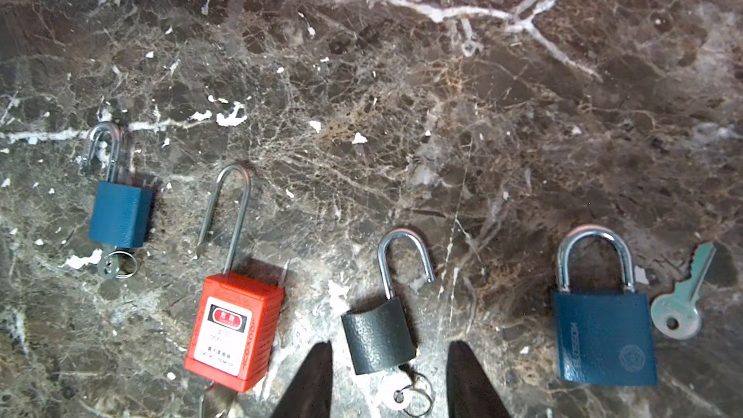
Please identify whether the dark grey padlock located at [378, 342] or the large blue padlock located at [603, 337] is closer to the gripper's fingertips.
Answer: The dark grey padlock
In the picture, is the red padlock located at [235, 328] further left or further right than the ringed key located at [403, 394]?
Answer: Left
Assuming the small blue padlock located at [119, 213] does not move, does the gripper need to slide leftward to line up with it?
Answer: Yes
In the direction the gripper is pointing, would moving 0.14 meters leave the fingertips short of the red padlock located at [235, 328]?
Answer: No
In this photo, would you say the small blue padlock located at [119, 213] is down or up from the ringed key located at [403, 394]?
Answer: Up
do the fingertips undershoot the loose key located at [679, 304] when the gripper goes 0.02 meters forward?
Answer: Yes
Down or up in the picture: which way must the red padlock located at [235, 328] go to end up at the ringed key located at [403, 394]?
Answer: Down
